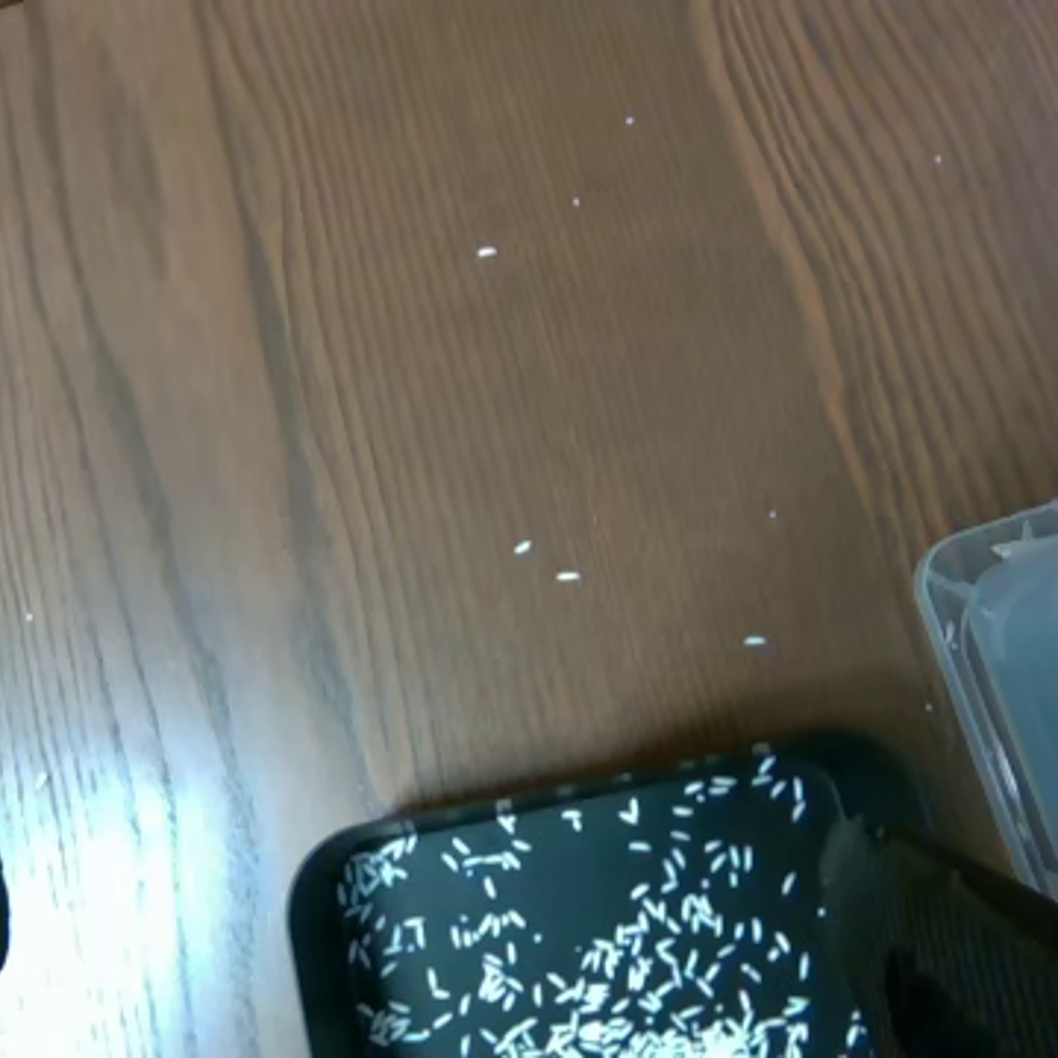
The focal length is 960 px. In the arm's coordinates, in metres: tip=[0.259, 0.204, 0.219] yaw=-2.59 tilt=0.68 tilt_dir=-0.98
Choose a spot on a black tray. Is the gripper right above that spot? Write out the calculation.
Black tray: pixel (436, 980)
Where the gripper would land: (421, 780)
Error right in the image ≈ 0.005 m
Error up in the image ≈ -0.063 m
Image right, in the arm's axes = (cos(yaw), sin(yaw)) = (cos(-2.59), sin(-2.59)) = (-0.852, -0.524)
Image up, in the arm's axes = (-sin(yaw), cos(yaw)) = (0.524, -0.852)
Move = error right × image right + error up × image up = 0.005 × (-0.852, -0.524) + (-0.063) × (0.524, -0.852) = (-0.037, 0.051) m
Goal = tip + move = (0.259, 0.204) + (-0.037, 0.051) = (0.222, 0.255) m
Length of the move = √((-0.037)² + 0.051²) = 0.063 m
Lined up (within 0.02 m)? 0.063 ≥ 0.02, so no
